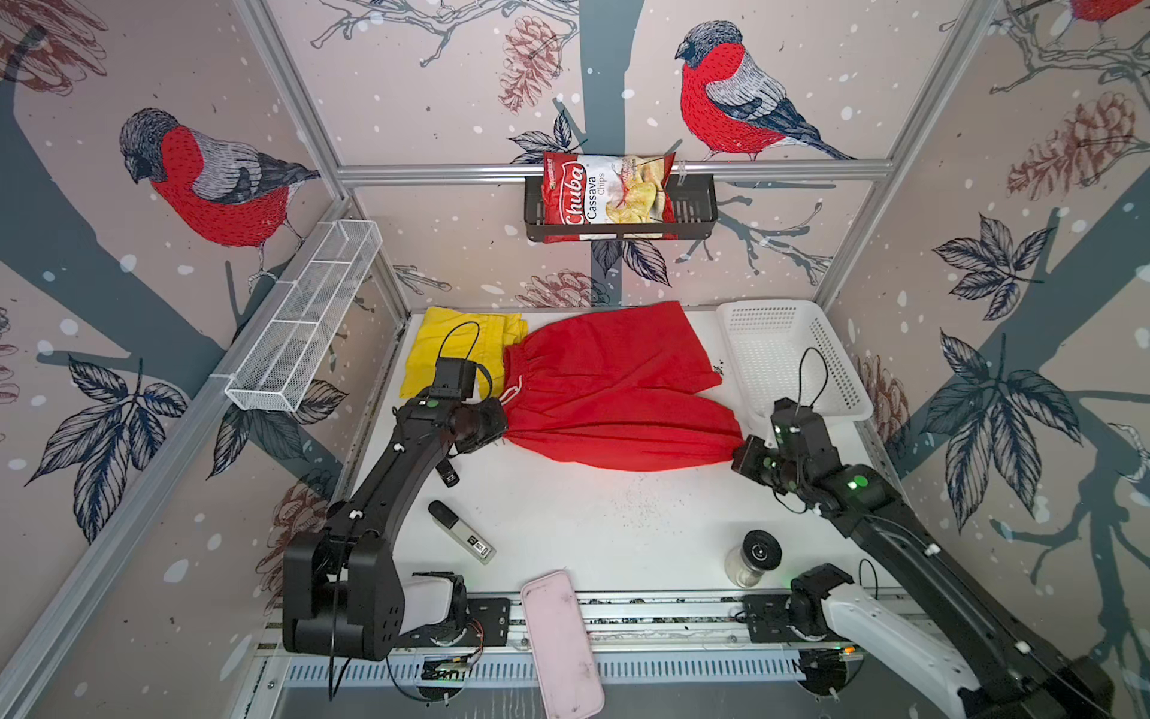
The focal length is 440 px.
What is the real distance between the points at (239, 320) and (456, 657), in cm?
66.0
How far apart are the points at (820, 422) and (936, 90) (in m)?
0.726
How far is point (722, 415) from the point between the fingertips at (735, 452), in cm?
13.7
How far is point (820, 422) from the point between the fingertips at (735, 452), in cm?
23.8
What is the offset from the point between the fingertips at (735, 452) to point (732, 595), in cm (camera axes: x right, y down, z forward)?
-1.4, 24.9, -2.8
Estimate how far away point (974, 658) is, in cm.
42.7
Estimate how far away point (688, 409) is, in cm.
92.3
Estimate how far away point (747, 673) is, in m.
0.700
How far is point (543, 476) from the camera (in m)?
0.912
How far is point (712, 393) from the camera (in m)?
1.053
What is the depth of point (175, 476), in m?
0.556
